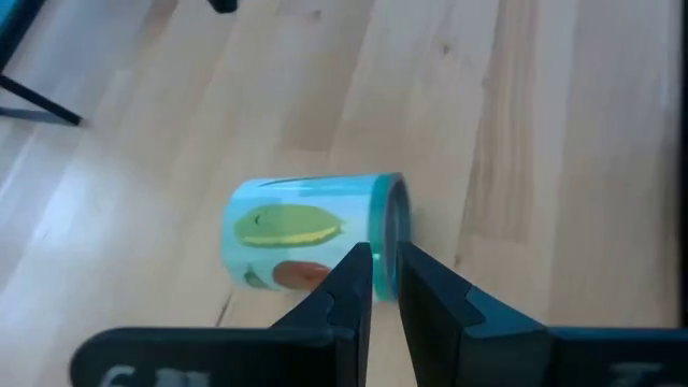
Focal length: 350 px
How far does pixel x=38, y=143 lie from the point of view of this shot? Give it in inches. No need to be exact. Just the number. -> 16
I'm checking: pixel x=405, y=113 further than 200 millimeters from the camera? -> Yes.
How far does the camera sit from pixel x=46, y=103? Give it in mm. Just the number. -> 342
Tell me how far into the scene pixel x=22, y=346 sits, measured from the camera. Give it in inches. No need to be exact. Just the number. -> 11
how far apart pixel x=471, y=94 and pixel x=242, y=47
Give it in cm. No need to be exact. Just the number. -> 22
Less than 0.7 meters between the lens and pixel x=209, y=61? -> Yes.
